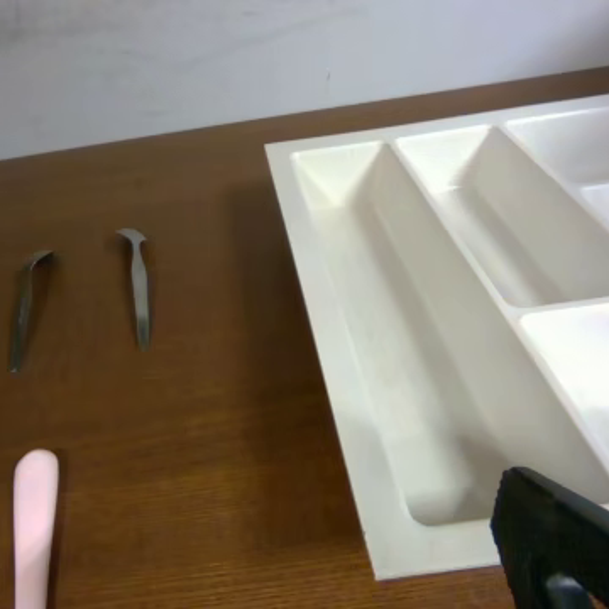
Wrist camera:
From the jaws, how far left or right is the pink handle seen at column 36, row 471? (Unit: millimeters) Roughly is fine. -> To line the gripper up with the pink handle seen at column 36, row 471, it needs to move 101 millimeters left.
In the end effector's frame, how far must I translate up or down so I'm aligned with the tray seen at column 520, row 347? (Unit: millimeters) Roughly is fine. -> In the gripper frame, the vertical correction needed to align with the tray seen at column 520, row 347 is 51 millimeters down.
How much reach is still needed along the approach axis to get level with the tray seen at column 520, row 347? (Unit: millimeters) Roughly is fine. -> For the fingertips to be even with the tray seen at column 520, row 347, the arm must advance 139 millimeters.
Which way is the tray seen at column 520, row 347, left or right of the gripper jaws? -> Measured against the claw, the tray seen at column 520, row 347 lies right.
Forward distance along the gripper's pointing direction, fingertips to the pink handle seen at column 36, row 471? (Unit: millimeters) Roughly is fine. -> The along-axis distance from the fingertips to the pink handle seen at column 36, row 471 works out to 138 millimeters.
